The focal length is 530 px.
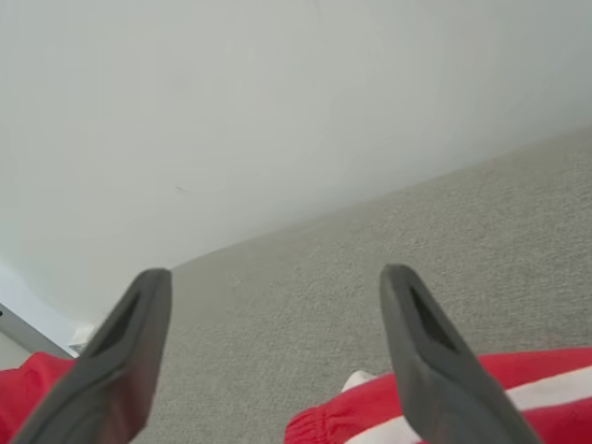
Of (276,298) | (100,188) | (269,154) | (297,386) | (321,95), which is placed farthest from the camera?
(100,188)

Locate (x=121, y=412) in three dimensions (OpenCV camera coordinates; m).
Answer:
(-0.027, 0.030, 0.080)

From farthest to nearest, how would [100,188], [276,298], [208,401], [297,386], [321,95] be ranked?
[100,188]
[321,95]
[276,298]
[208,401]
[297,386]

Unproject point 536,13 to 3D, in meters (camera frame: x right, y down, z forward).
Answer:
(0.179, -0.155, 0.405)

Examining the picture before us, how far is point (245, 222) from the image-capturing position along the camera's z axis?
675mm

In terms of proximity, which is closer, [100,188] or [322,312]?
[322,312]

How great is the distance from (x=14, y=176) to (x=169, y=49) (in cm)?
40.0

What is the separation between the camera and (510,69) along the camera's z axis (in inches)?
17.23

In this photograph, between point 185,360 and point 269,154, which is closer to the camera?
point 185,360

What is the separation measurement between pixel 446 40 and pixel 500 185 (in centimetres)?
18.9

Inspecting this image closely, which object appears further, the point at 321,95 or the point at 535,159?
the point at 321,95

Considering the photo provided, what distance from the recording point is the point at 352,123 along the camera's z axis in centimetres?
52.7

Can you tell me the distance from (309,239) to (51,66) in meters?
0.43

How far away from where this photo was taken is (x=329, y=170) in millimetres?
574

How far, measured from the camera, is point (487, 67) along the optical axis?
1.456 feet

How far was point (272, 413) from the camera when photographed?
0.25m

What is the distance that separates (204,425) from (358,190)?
35.4 centimetres

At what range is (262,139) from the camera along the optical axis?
58.3 centimetres

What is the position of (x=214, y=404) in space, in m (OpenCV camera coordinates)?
(-0.045, 0.100, 0.282)

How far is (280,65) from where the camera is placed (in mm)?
519

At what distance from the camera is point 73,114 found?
0.67 metres

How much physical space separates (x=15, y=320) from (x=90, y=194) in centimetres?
40.7

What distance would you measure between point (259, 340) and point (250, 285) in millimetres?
82
